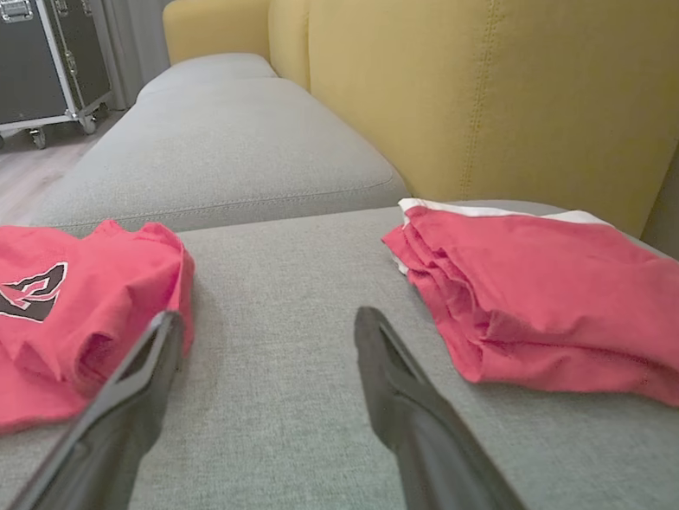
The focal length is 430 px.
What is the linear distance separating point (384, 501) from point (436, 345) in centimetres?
9.8

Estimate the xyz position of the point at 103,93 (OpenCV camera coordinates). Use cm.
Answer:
(-157.1, -109.4, 270.2)

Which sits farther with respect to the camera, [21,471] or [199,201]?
[199,201]

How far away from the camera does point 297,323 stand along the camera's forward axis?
260 millimetres

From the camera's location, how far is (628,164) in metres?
0.606

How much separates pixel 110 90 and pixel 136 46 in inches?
15.94

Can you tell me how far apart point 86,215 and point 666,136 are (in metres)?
0.747

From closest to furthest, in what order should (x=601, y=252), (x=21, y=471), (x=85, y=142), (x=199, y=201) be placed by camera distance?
(x=21, y=471), (x=601, y=252), (x=199, y=201), (x=85, y=142)

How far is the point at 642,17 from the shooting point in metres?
0.520

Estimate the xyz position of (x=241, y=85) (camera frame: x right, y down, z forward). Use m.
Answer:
(-0.290, -0.502, 1.270)

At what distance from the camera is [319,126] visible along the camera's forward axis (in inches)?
31.55

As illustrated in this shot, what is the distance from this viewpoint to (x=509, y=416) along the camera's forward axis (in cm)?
20.5

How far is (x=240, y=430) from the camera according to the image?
189mm

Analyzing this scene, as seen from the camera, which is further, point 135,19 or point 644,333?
point 135,19

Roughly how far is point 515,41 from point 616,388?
424 mm

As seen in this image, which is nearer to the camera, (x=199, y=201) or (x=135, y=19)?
(x=199, y=201)

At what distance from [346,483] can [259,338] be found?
3.95 inches

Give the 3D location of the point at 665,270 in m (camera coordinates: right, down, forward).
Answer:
(0.178, 0.009, 0.264)

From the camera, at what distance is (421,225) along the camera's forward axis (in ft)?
0.994

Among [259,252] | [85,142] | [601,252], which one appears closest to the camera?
[601,252]

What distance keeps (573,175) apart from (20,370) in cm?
62.6

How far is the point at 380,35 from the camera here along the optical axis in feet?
2.554

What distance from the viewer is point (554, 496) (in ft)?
0.567
